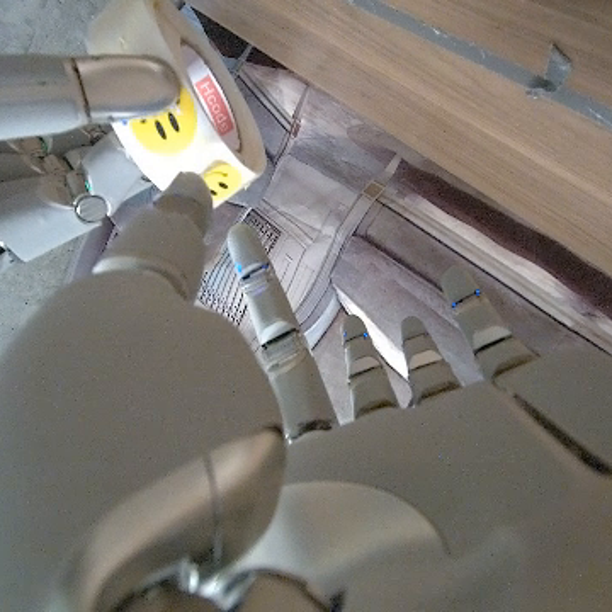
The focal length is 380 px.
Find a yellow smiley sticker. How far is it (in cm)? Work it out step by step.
Pixel: (164, 133)
Edge pixels: (142, 144), (194, 112)
Apparent size = √((194 − 142)² + (144 − 112)²) = 61 px
Actual size ≈ 2.3 cm
Distance from the camera = focal length × actual size / apparent size = 380 × 2.3 / 61 = 14.3 cm
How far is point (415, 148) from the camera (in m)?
0.51
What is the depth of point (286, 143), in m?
0.64
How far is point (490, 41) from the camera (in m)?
0.22
